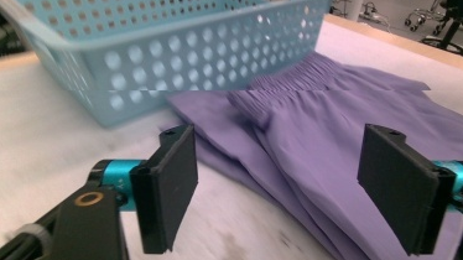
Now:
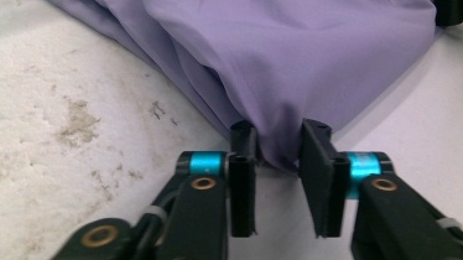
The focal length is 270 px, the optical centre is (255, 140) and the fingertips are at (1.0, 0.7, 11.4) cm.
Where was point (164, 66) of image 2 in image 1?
[281, 199]
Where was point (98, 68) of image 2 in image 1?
[234, 205]
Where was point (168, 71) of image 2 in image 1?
[286, 202]
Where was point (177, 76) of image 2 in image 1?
[293, 206]
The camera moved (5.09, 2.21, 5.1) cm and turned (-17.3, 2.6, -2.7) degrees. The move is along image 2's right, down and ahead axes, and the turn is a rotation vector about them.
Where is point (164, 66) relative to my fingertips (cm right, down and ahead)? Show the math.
Match in image 1: (281, 199)
Lens distortion: small
Without the rotation = (281, 199) rotated by (17.3, -2.6, 2.7) degrees = (267, 117)
Shift in x = 267 − 164 = 103 px
Pixels from centre = 267 − 255 = 12 px
Depth = (focal length × move right − pixels from centre × move ahead) / shift = (270 × 5.09 − 12 × 5.1) / 103 = (1374.3 − 61.2) / 103 = 1313.1 / 103 = 12.7 cm
Right of the camera = (x − centre x) × depth / focal length = (164 − 255) × 12.7 / 270 = -4.3 cm
Down from the camera = (y − centre y) × depth / focal length = (66 − 140) × 12.7 / 270 = -3.5 cm
Offset = (right, down, depth) − fingertips = (-4.3, -3.5, 12.7) − (1.0, 0.7, 11.4) = (-5.3, -4.2, 1.3) cm
If I closed now, would that point be between the fingertips? no
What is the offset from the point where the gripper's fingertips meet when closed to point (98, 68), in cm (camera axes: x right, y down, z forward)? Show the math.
Match in image 1: (234, 205)
Lens distortion: small
Without the rotation = (234, 205) rotated by (17.3, -2.6, 2.7) degrees = (221, 121)
Shift in x = 221 − 98 = 123 px
Pixels from centre = 221 − 255 = -34 px
Depth = (focal length × move right − pixels from centre × move ahead) / shift = (270 × 5.09 − (-34) × 5.1) / 123 = (1374.3 − (-173.4)) / 123 = 1547.7 / 123 = 12.6 cm
Right of the camera = (x − centre x) × depth / focal length = (98 − 255) × 12.6 / 270 = -7.3 cm
Down from the camera = (y − centre y) × depth / focal length = (68 − 140) × 12.6 / 270 = -3.4 cm
Offset = (right, down, depth) − fingertips = (-7.3, -3.4, 12.6) − (1.0, 0.7, 11.4) = (-8.3, -4.1, 1.2) cm
If I closed now, would that point be between the fingertips? no
